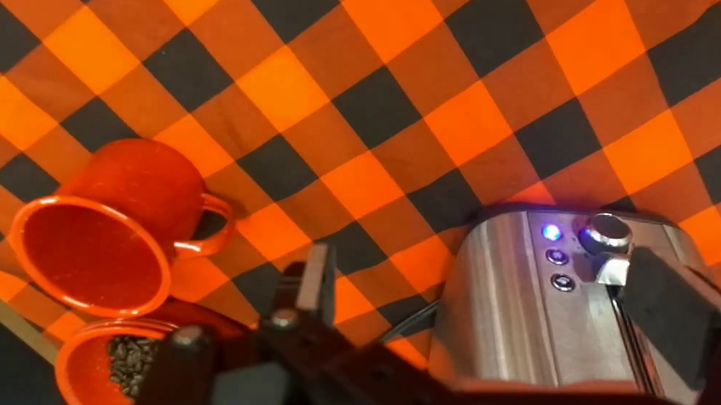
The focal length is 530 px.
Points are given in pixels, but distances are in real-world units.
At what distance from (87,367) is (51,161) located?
0.566ft

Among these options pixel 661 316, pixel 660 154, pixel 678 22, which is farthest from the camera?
pixel 660 154

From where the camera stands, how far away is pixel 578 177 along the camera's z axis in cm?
32.3

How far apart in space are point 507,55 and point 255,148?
6.47 inches

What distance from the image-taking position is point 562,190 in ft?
1.081

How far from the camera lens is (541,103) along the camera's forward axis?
30.0cm

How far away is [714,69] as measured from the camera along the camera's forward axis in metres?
0.276

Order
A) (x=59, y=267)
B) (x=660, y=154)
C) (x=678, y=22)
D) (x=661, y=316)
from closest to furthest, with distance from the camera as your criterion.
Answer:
(x=661, y=316), (x=678, y=22), (x=660, y=154), (x=59, y=267)

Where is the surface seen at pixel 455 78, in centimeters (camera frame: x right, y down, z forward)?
(5.4, -7.0, 29.9)

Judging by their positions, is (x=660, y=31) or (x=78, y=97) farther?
(x=78, y=97)

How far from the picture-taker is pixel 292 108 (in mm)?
325

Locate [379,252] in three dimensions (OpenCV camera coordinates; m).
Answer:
(0.014, 0.036, 0.380)

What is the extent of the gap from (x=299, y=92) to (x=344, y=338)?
9.06 inches

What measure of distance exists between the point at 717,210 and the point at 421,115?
19.5 centimetres

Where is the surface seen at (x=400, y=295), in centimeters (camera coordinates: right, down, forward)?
(3.1, 7.0, 40.0)

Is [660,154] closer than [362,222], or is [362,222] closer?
[660,154]

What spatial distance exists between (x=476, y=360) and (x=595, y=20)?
18.4 cm

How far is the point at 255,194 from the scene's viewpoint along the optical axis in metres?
0.366

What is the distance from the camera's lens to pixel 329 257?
5.86 inches

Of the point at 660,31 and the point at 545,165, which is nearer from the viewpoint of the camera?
the point at 660,31

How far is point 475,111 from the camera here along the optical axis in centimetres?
30.9

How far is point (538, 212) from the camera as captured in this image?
12.42 inches

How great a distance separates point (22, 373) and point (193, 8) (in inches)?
29.34
